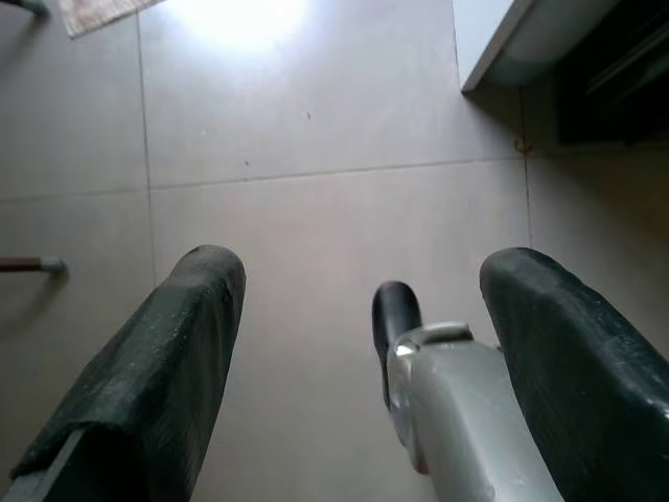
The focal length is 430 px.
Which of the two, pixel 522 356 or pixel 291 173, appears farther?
pixel 291 173

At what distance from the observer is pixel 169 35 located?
2.256ft

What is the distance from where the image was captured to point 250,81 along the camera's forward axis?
2.218 ft

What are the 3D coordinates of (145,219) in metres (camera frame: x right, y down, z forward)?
(-0.317, -0.057, 0.696)

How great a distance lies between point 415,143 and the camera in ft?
2.148

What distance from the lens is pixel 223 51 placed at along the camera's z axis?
2.230 feet

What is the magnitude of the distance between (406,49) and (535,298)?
66.5 cm

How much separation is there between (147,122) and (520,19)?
563 mm

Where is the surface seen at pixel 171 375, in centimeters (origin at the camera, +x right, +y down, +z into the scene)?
(-2.3, 1.7, 5.9)

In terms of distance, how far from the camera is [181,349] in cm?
6.2

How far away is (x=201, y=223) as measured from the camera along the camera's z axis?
2.250 feet

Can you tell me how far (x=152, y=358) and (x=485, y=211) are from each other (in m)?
0.645

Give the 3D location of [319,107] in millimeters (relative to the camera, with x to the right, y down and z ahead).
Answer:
(-31, -230, 666)

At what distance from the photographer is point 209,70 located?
0.682 metres

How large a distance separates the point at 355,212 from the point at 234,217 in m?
0.194

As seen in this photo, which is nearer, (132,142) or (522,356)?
(522,356)

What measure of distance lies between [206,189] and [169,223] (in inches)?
3.23

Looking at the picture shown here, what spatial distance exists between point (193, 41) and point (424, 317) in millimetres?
576

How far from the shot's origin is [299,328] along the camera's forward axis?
0.667m

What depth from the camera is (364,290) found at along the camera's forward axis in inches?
25.98
